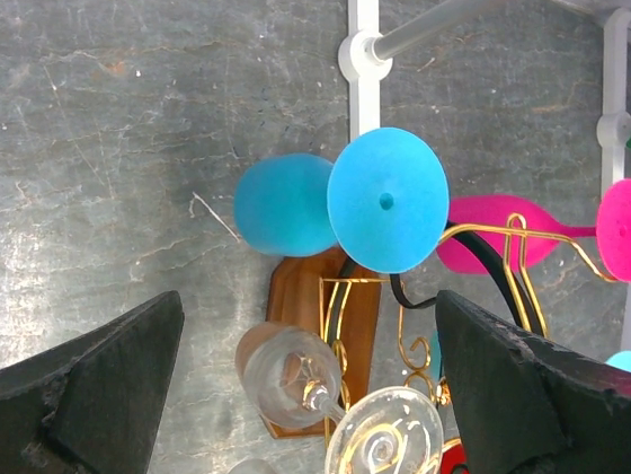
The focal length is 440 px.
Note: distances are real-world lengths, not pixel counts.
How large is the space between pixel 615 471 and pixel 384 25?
1.790 feet

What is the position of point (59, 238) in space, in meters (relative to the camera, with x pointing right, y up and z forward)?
(-0.230, -0.002, 0.390)

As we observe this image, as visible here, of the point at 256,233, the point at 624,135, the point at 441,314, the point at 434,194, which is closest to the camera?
the point at 441,314

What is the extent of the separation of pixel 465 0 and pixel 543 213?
19.2 cm

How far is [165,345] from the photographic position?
0.426 feet

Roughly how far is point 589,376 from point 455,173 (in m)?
0.535

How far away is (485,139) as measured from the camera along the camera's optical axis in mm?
601

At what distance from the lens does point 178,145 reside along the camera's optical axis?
0.431 m

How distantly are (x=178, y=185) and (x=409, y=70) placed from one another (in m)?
0.315

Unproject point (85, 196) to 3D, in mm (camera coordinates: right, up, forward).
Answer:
(-210, 36, 398)

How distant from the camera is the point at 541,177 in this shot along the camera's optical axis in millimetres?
652

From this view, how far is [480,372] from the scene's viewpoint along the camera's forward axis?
10.8 centimetres

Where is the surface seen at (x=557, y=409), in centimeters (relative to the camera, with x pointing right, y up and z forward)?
(4.2, -3.0, 7.5)

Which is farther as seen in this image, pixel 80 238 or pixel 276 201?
pixel 80 238

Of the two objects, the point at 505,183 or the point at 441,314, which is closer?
the point at 441,314

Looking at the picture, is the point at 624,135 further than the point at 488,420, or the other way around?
the point at 624,135

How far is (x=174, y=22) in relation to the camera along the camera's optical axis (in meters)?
0.423

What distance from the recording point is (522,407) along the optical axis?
0.087 meters

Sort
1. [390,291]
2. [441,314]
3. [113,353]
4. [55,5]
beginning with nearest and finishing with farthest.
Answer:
[113,353]
[441,314]
[55,5]
[390,291]

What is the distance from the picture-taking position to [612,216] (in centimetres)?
31.5

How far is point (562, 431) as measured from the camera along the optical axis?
0.240 feet

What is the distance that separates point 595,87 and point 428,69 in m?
0.336

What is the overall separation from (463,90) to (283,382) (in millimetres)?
470
